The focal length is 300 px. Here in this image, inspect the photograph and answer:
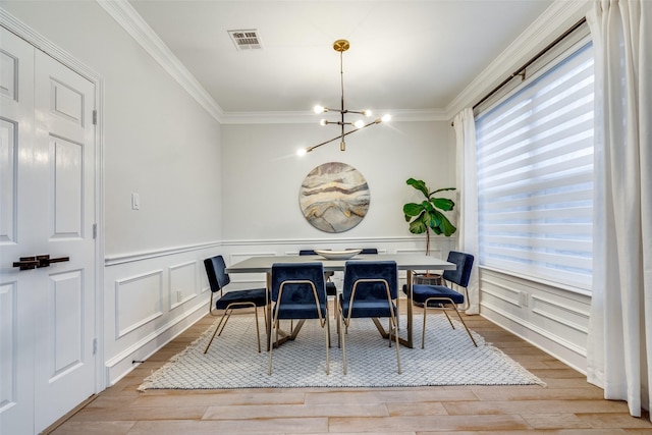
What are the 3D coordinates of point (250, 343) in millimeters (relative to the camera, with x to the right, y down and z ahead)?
(-703, 1170, 2770)

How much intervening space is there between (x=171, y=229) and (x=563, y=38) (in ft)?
12.3

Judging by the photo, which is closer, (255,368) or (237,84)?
(255,368)

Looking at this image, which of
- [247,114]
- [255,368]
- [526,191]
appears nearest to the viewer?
[255,368]

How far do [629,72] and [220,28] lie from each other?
2.84 meters

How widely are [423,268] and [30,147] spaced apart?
8.60 ft

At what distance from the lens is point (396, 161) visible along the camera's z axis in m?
4.47

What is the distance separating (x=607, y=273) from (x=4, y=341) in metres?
3.26

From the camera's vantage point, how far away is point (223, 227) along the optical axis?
175 inches

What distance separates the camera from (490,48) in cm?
288

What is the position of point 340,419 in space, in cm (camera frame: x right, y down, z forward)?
(8, 114, 169)

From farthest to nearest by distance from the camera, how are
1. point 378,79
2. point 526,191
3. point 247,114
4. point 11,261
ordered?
point 247,114 > point 378,79 > point 526,191 > point 11,261

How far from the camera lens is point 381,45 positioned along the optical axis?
2779 millimetres

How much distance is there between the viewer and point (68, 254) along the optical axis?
1.77 meters

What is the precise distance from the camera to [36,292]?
1.58 metres

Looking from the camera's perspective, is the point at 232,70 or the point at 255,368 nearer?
the point at 255,368

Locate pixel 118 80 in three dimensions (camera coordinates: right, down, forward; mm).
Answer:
(-1547, -1019, 2230)

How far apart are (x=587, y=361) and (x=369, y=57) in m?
3.05

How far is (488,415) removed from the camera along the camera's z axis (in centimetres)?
172

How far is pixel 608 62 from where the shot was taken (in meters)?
1.82

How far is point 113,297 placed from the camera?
2.13 metres

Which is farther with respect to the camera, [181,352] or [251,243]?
[251,243]

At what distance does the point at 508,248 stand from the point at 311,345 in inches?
87.8
